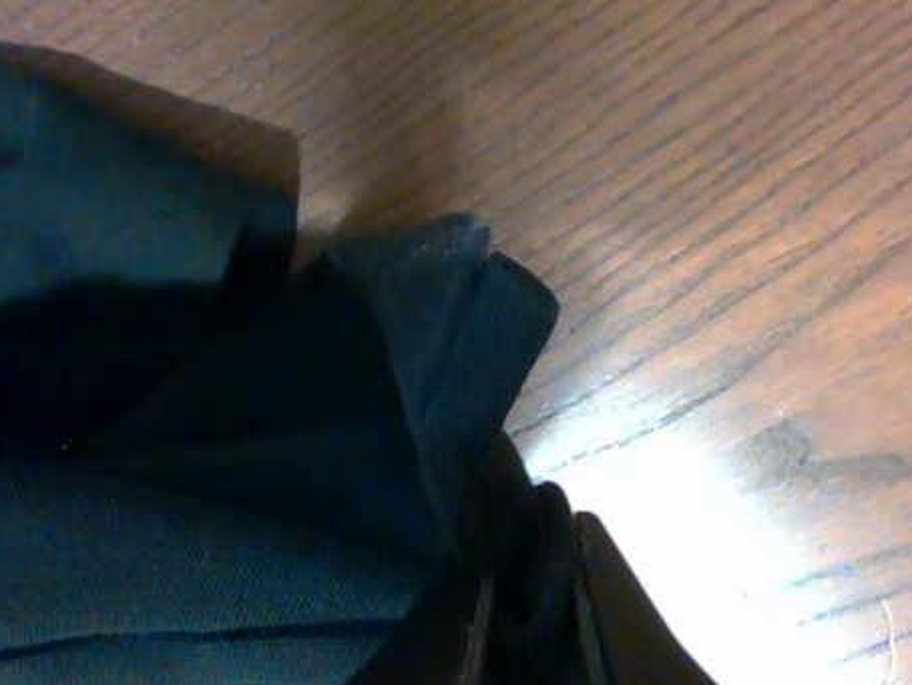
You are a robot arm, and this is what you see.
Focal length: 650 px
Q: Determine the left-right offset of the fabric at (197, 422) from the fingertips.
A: left: 7.7 cm
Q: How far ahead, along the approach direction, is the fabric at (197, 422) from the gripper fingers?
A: 5.4 cm
